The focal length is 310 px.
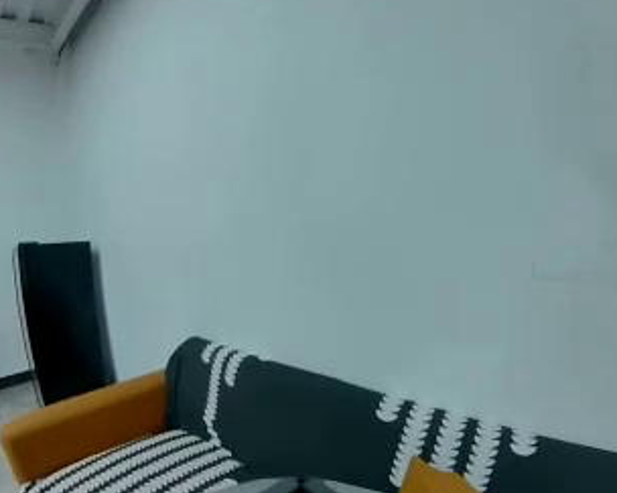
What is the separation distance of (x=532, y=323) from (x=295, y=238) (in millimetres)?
549

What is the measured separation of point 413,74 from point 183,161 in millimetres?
789

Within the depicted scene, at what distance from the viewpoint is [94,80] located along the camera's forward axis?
170.0 cm

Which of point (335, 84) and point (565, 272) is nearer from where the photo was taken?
point (565, 272)

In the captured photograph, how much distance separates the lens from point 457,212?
55.5 centimetres

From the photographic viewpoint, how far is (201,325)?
40.07 inches

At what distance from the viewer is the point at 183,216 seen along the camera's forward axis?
1.071 m

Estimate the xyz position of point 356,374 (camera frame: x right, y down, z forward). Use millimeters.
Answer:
(113, 291, 662)

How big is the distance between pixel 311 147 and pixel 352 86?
0.541 feet

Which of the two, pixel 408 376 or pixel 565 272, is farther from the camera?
pixel 408 376

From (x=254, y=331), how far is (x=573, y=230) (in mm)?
788

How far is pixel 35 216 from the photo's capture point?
205.4 cm

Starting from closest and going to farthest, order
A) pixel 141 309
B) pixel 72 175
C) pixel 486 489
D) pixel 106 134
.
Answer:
pixel 486 489 → pixel 141 309 → pixel 106 134 → pixel 72 175

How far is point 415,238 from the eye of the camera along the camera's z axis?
23.75 inches

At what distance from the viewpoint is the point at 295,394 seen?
690mm

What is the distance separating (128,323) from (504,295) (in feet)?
5.236

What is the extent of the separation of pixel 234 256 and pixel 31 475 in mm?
900

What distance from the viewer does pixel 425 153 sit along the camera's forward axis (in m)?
0.595

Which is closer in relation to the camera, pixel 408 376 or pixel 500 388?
pixel 500 388

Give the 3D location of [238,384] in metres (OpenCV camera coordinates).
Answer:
(-0.203, 0.384, 0.798)

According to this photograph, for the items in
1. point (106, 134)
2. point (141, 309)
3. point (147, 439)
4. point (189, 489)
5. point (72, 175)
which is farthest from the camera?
point (72, 175)

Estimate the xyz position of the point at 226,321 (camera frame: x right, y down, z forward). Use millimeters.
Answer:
(-263, 231, 939)

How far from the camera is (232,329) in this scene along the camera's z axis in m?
0.921
